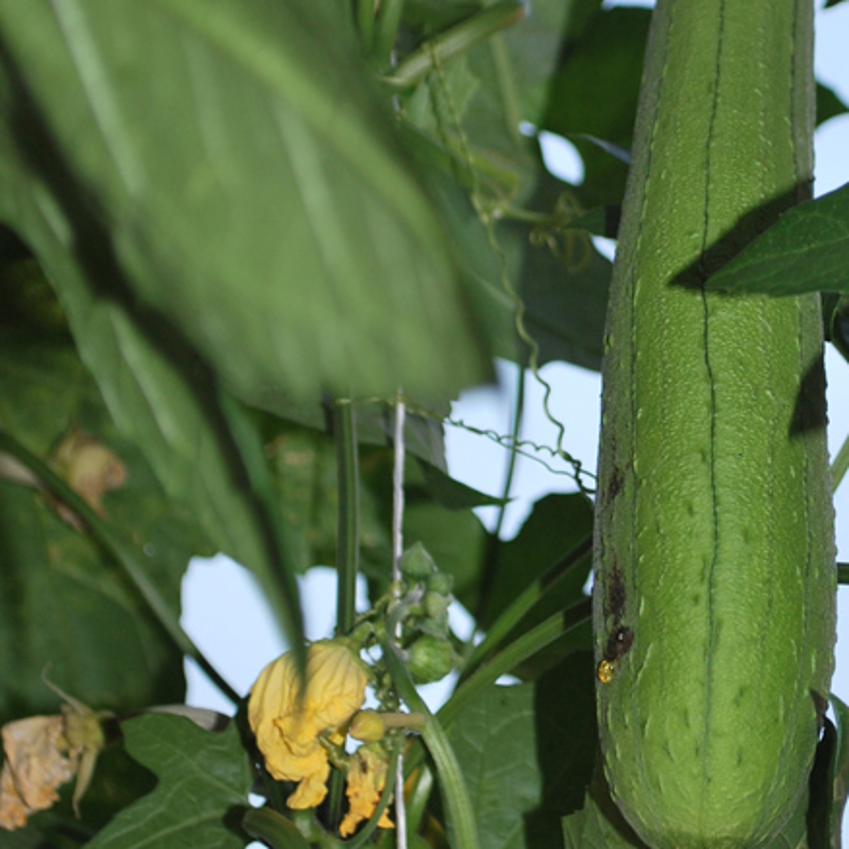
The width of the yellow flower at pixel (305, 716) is 29 mm.
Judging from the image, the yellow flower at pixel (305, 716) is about 47 mm long.
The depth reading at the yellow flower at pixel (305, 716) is 558 mm.
